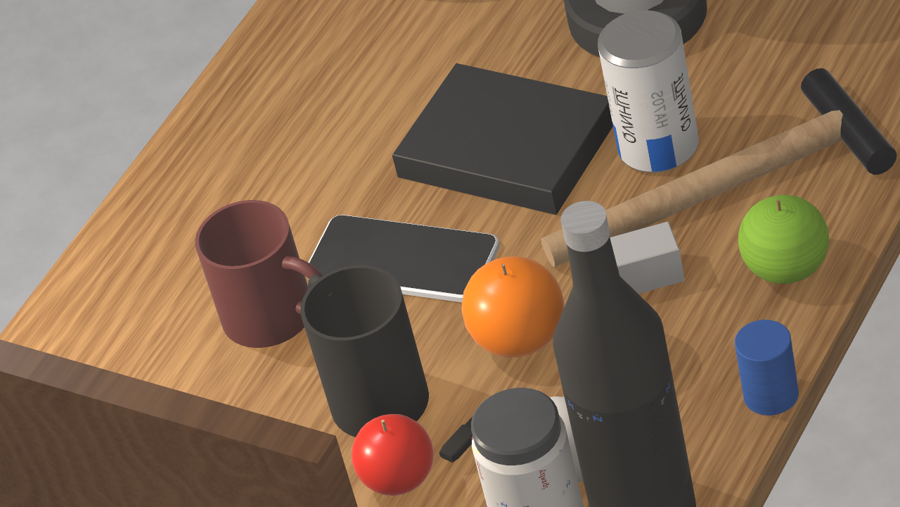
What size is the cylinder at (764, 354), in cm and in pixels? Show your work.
Physical size ≈ 7.2 cm
Opposite edges: (759, 320), (774, 414)
Apparent size = sqrt((774 - 759)^2 + (414 - 320)^2) = 95 px
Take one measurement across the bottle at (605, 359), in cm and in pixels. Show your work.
Physical size ≈ 7.4 cm
Opposite edges: (558, 369), (666, 348)
Apparent size = sqrt((666 - 558)^2 + (369 - 348)^2) = 110 px
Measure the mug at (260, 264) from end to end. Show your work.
Physical size ≈ 11.5 cm
Opposite edges: (239, 201), (286, 341)
Apparent size = sqrt((286 - 239)^2 + (341 - 201)^2) = 148 px
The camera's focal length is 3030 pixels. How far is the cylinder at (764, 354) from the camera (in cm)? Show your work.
Distance from the camera = focal length * physical size / apparent size = 3030 * 7.2 / 95 = 229.6 cm
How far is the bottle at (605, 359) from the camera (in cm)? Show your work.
Distance from the camera = focal length * physical size / apparent size = 3030 * 7.4 / 110 = 203.8 cm
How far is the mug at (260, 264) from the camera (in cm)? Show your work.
Distance from the camera = focal length * physical size / apparent size = 3030 * 11.5 / 148 = 235.4 cm
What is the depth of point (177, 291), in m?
2.433
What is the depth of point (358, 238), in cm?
242.7
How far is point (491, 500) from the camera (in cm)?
211.5
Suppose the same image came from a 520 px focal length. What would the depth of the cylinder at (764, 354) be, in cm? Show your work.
Distance from the camera = focal length * physical size / apparent size = 520 * 7.2 / 95 = 39.4 cm
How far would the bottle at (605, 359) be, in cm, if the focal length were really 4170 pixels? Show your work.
Distance from the camera = focal length * physical size / apparent size = 4170 * 7.4 / 110 = 280.5 cm
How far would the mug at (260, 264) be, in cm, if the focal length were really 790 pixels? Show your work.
Distance from the camera = focal length * physical size / apparent size = 790 * 11.5 / 148 = 61.4 cm
